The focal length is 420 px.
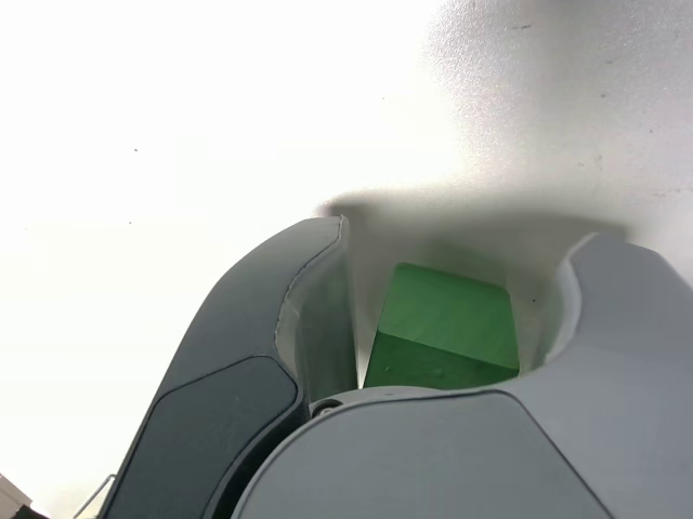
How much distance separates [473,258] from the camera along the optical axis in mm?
143

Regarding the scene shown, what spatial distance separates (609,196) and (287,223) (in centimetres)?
10.3

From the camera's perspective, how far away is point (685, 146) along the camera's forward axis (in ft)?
0.362

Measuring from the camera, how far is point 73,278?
20.0 centimetres

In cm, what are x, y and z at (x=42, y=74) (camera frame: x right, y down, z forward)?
(-10.6, -6.6, 14.8)

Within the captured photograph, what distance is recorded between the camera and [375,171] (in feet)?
0.444

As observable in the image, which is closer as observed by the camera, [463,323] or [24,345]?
[463,323]

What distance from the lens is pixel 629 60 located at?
10.4 cm

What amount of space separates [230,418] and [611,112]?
118mm

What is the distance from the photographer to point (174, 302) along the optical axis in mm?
191

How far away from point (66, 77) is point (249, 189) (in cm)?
7.4

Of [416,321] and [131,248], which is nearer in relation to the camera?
[416,321]

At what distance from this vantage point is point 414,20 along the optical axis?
11.1 centimetres

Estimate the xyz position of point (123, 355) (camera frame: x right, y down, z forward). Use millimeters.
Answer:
(-116, 50, 222)

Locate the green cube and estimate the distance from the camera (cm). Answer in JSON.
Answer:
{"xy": [444, 330], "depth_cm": 12.2}

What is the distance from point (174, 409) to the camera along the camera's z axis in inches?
2.69

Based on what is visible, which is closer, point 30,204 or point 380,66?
point 380,66

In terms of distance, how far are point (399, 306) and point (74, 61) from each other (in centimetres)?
13.6
